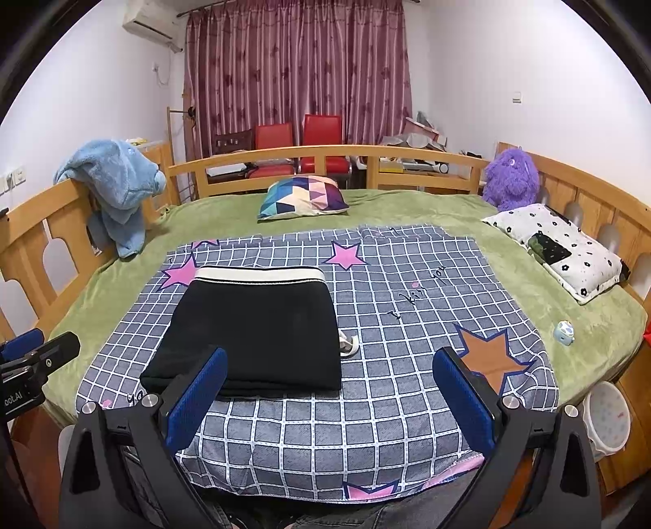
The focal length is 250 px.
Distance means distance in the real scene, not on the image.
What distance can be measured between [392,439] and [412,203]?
3.476 feet

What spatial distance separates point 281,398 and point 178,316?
10.30 inches

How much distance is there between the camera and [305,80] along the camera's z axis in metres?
1.891

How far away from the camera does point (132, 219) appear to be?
2.470 feet

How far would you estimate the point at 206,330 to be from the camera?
401mm

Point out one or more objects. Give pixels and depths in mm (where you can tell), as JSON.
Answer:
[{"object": "white floral pillow", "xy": [562, 252]}, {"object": "purple plush toy", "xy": [510, 178], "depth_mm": 975}]

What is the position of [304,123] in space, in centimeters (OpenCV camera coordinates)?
(-25.2, -146.9, 205.6)

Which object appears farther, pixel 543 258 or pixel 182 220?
pixel 182 220

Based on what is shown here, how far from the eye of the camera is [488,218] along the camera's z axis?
100.8 cm

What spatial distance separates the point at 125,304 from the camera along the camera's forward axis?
518 mm

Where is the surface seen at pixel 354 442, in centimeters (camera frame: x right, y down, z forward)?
(3.2, 22.1, 28.3)

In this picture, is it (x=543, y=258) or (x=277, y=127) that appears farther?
(x=277, y=127)

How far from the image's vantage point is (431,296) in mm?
547

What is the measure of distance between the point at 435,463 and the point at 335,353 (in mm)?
230

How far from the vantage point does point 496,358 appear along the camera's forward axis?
1.239 feet

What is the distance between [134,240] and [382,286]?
2.984 ft

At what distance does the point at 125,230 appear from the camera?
2.386ft

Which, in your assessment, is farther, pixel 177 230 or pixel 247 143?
pixel 247 143
